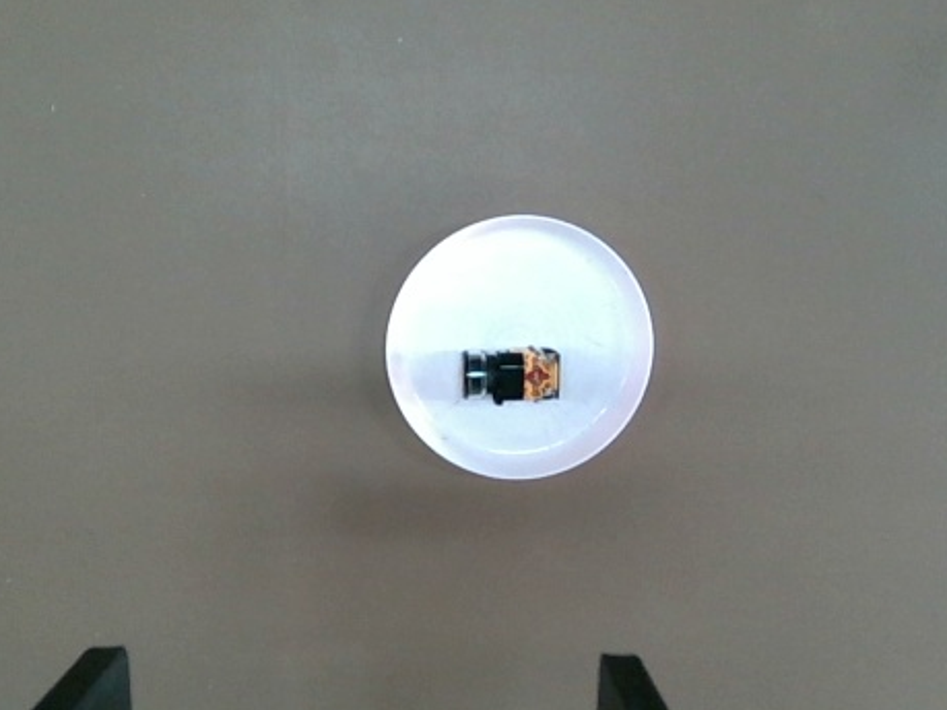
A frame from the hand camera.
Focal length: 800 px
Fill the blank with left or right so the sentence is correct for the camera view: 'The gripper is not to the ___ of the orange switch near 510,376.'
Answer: right
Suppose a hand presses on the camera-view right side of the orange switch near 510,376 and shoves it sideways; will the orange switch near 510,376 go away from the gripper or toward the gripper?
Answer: toward the gripper
